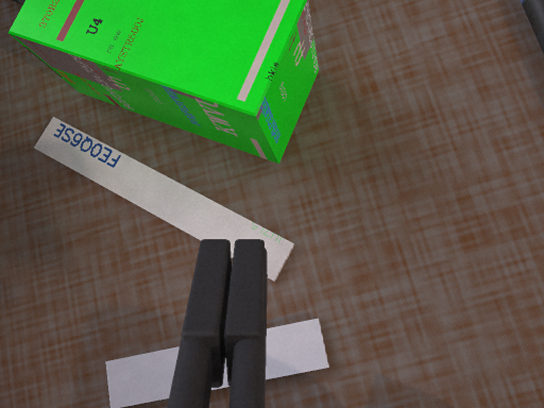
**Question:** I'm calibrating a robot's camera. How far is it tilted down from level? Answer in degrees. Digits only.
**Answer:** 74

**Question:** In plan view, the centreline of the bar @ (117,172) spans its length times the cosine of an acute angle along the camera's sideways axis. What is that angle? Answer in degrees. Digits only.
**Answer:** 29

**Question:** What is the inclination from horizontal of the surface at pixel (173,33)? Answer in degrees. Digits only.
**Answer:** 0

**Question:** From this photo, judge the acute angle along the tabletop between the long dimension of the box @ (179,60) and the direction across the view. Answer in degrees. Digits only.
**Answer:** 23

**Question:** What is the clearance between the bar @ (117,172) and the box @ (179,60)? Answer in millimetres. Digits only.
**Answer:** 17

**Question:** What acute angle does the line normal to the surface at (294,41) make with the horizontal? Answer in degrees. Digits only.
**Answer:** 1

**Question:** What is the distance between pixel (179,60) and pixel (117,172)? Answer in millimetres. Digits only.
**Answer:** 74

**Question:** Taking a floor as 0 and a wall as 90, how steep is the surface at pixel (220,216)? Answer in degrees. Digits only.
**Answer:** 0

